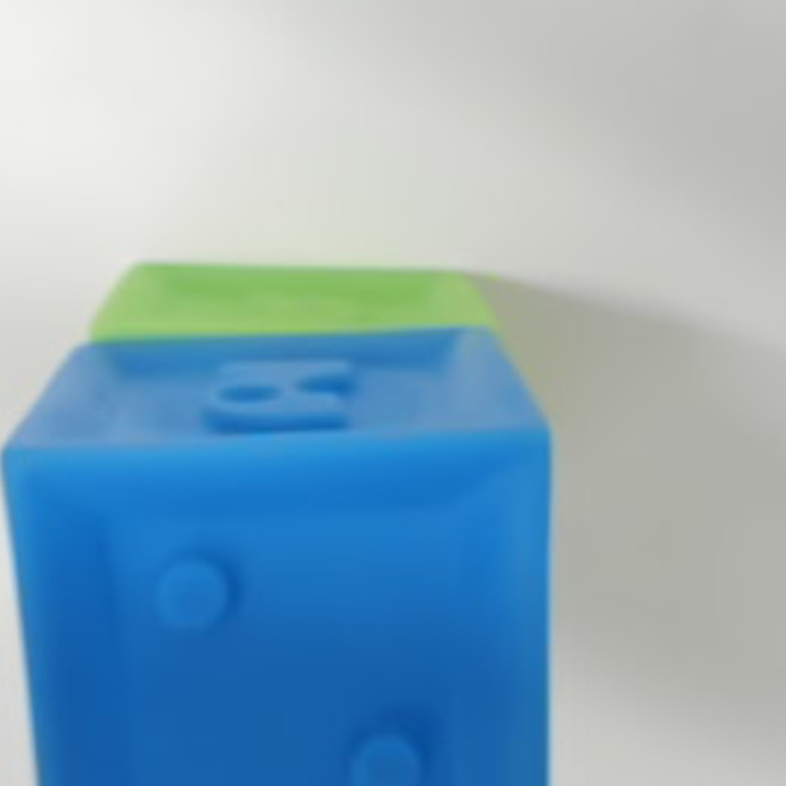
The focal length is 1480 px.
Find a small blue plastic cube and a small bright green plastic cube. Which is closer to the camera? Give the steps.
Small blue plastic cube: pixel (280, 535), depth ≈ 14.6 cm
Small bright green plastic cube: pixel (162, 300), depth ≈ 21.7 cm
Comparison: 14.6 < 21.7
Answer: small blue plastic cube
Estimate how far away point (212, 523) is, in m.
0.146
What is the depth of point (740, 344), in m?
0.245
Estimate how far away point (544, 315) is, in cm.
24.4
